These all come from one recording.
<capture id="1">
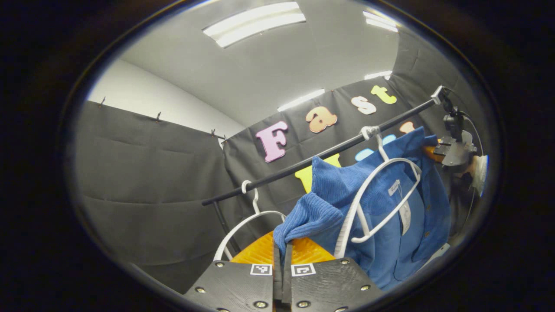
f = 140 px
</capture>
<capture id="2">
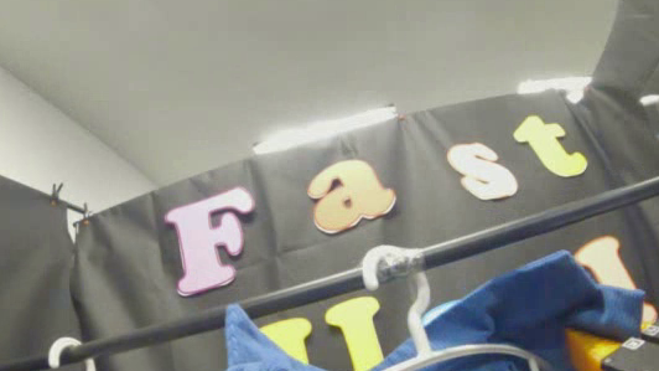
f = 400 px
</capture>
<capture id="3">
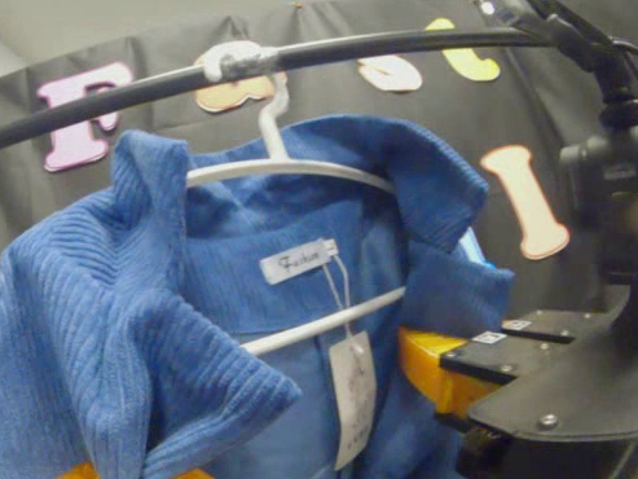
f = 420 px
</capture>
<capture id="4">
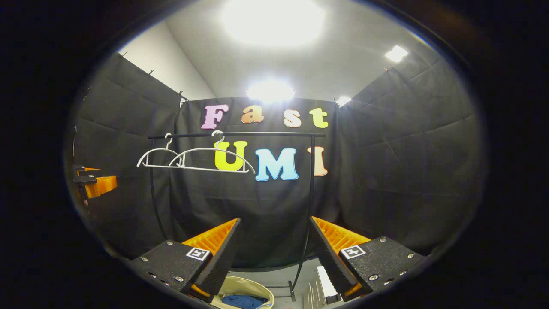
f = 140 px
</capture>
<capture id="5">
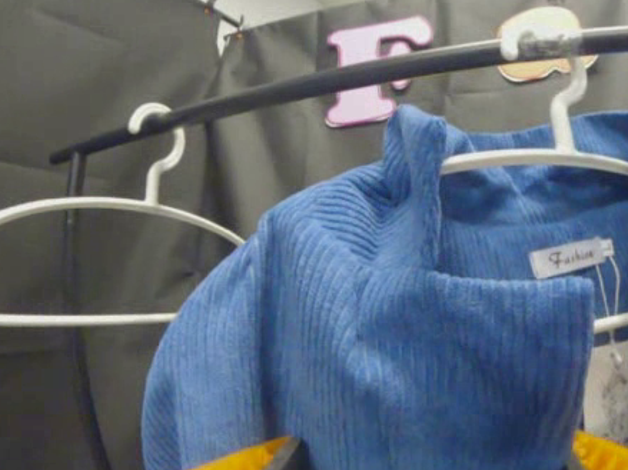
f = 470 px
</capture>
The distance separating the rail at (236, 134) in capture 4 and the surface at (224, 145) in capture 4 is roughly 67 cm.
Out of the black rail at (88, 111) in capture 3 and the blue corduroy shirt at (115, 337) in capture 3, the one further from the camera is the black rail.
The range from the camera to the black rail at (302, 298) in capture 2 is 30 cm.
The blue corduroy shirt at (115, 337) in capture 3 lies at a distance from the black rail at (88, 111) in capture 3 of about 21 cm.
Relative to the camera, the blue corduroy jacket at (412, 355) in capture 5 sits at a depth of 12 cm.
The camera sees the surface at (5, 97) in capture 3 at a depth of 91 cm.
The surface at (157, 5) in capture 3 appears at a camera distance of 214 cm.
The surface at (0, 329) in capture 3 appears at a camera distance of 10 cm.
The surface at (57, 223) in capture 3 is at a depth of 12 cm.
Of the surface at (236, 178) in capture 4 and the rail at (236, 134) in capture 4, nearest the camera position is the rail at (236, 134) in capture 4.
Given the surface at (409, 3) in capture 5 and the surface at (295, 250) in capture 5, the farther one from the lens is the surface at (409, 3) in capture 5.
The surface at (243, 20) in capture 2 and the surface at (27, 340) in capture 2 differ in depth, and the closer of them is the surface at (27, 340) in capture 2.
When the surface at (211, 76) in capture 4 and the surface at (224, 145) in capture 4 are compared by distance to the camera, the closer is the surface at (224, 145) in capture 4.
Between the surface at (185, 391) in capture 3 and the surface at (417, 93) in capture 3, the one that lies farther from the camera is the surface at (417, 93) in capture 3.
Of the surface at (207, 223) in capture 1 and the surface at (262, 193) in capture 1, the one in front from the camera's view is the surface at (207, 223) in capture 1.
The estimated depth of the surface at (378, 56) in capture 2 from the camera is 245 cm.
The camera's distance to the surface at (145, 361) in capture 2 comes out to 87 cm.
